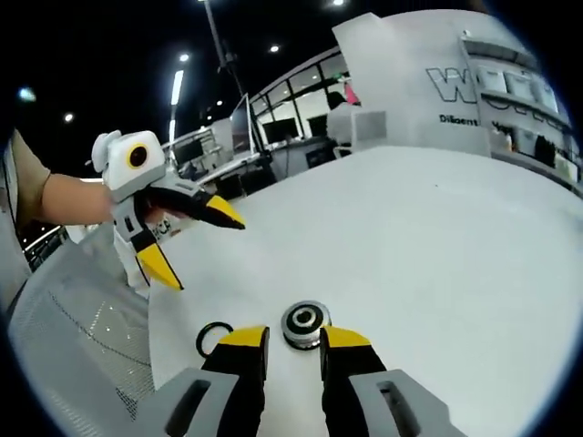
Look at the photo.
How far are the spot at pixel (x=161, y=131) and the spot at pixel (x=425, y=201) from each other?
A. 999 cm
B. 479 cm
B. 479 cm
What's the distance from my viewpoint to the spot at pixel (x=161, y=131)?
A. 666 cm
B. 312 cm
B. 312 cm
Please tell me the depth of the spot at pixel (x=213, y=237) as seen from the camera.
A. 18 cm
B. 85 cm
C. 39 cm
C. 39 cm
